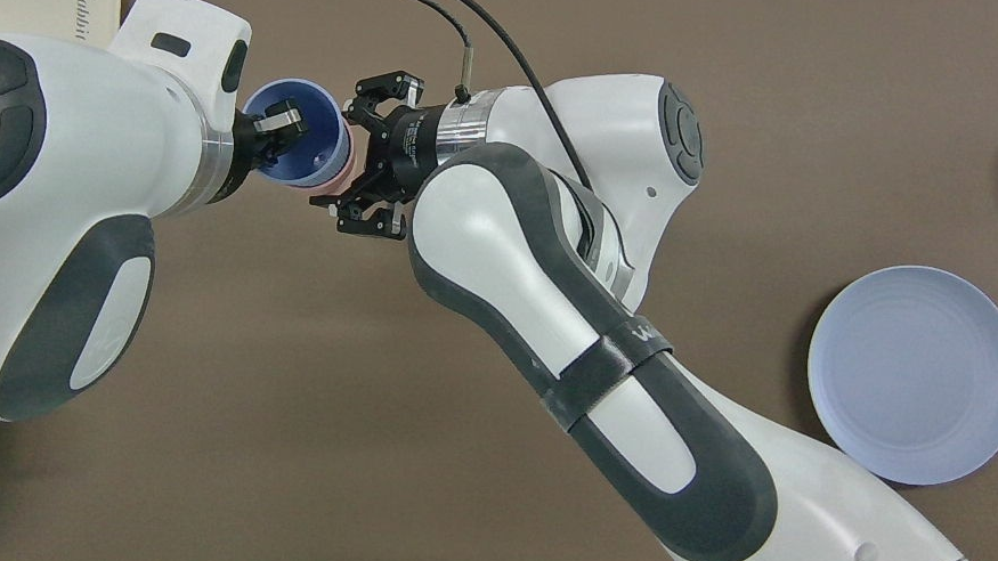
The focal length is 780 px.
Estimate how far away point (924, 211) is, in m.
0.854
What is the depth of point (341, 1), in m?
0.886
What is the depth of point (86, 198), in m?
0.332
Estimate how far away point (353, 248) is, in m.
0.852
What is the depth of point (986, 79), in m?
0.878
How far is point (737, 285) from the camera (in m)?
0.848
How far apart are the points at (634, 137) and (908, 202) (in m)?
0.538
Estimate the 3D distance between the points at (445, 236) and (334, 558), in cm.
53.6
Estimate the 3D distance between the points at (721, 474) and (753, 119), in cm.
61.1
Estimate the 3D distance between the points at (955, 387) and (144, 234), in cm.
83.7
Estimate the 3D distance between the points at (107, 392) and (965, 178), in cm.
95.7
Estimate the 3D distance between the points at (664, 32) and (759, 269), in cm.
28.3
